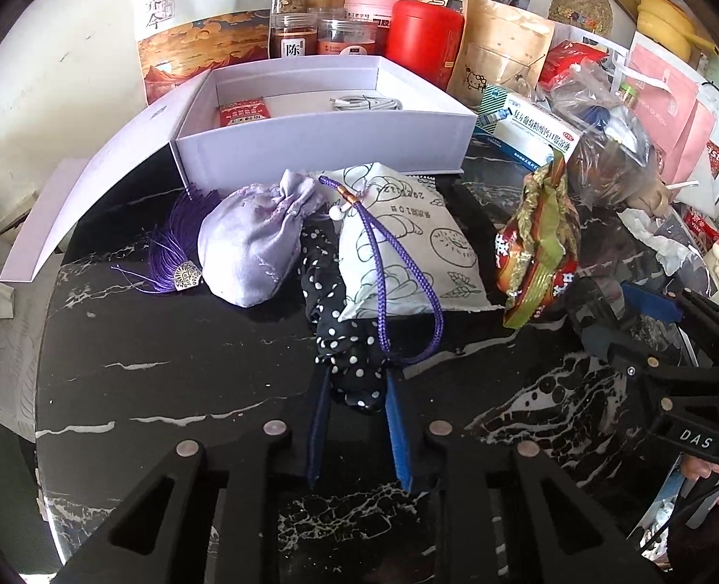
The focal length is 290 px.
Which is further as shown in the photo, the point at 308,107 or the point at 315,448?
the point at 308,107

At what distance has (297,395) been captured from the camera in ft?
0.392

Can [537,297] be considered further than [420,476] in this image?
Yes

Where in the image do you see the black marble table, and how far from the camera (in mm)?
[171, 366], 123 mm

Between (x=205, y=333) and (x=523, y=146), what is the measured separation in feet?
1.137

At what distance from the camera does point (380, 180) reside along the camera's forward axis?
0.131 metres

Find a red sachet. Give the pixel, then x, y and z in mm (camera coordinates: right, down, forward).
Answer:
[244,115], at (-121, -187, 250)

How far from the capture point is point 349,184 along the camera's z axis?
5.35 inches

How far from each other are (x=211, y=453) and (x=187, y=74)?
403 millimetres

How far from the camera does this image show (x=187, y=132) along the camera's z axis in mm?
161

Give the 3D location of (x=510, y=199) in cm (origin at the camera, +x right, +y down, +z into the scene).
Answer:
(13.6, -8.4, 22.9)

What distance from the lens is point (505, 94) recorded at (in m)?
0.235

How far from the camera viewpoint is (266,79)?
0.932ft

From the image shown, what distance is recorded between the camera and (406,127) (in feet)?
0.603

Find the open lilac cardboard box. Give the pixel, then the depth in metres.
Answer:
(324, 139), 0.175 metres

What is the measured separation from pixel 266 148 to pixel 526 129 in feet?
0.887

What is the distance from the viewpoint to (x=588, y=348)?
12.6 centimetres

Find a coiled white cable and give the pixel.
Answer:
(366, 102)

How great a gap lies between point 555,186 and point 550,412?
127 millimetres

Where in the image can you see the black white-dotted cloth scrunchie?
(350, 361)

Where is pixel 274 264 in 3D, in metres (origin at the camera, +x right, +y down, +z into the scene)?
(-0.039, -0.013, 0.129)

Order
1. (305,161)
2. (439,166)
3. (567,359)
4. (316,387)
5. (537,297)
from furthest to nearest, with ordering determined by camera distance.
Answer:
1. (439,166)
2. (305,161)
3. (567,359)
4. (537,297)
5. (316,387)
